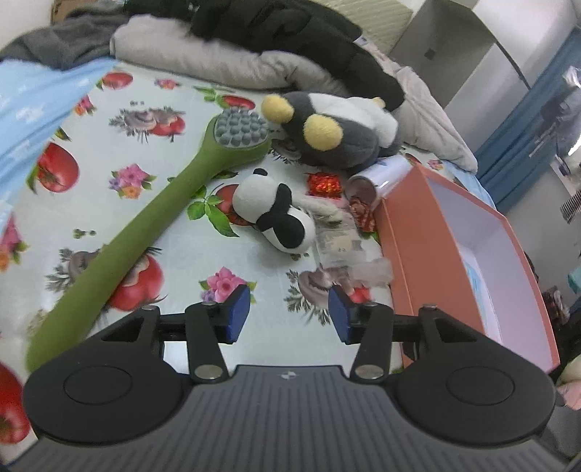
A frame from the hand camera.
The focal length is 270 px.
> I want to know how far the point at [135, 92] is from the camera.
About 38.2 centimetres.
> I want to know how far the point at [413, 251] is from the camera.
About 33.9 centimetres.
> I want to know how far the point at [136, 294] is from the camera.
About 22.2 centimetres.
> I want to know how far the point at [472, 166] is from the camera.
About 93.2 centimetres.
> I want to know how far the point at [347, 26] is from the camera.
About 73.4 centimetres.
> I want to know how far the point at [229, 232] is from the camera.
About 31.3 centimetres.
